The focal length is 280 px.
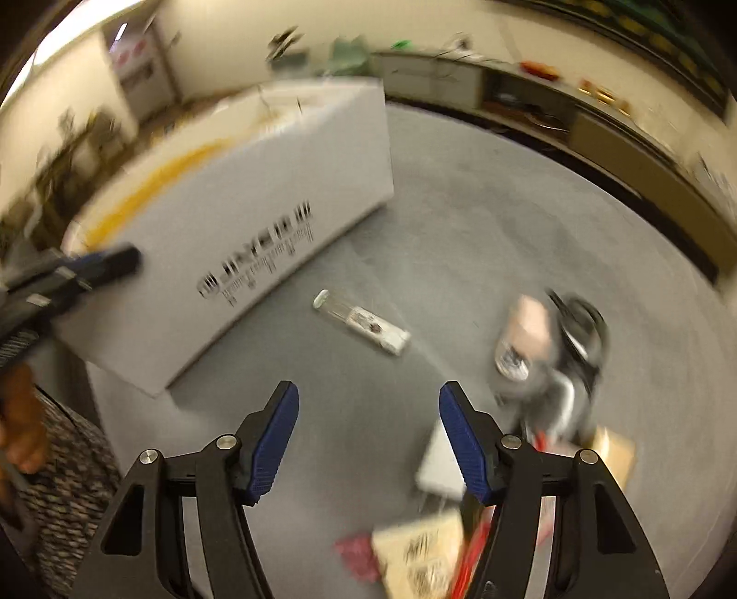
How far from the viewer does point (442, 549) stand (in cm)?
10.8

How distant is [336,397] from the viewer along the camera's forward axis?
18.1cm

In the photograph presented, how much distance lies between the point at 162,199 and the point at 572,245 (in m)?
0.334

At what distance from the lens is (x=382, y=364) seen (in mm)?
189

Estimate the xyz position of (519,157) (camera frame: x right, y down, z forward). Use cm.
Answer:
(20.9, -21.3, 30.7)

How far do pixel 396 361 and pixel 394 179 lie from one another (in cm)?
21.5

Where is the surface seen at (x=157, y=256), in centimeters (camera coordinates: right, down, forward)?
(-12.6, -3.3, 13.3)

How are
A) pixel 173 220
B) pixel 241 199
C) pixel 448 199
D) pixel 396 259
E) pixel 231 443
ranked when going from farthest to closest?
pixel 448 199 > pixel 396 259 > pixel 241 199 > pixel 173 220 > pixel 231 443

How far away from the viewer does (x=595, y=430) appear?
0.139m

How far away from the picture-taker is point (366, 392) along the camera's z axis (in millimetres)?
181

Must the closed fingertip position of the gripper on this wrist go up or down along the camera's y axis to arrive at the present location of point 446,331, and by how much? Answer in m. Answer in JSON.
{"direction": "up", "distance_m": 0.023}

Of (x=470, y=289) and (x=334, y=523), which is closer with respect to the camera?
(x=334, y=523)

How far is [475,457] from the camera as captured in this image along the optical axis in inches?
2.90

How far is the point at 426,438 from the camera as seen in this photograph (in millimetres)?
160

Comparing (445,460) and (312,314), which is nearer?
(445,460)

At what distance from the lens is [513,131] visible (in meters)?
1.145

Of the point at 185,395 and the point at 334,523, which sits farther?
the point at 185,395

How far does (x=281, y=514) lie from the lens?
0.468ft

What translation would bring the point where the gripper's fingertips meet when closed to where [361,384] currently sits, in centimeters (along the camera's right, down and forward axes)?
(-0.5, 1.1, 5.5)

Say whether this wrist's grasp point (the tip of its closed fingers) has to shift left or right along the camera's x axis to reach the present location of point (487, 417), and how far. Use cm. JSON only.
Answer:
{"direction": "right", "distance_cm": 4.1}

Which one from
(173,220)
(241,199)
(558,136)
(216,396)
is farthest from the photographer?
(558,136)

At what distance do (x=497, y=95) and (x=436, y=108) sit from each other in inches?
17.20

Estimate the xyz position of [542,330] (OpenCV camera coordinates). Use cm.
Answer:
(10.7, 1.1, 14.9)

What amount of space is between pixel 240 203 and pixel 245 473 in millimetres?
155

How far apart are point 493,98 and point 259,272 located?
1517 millimetres

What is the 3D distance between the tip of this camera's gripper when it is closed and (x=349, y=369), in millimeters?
63

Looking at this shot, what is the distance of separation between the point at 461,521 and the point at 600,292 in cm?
21.9
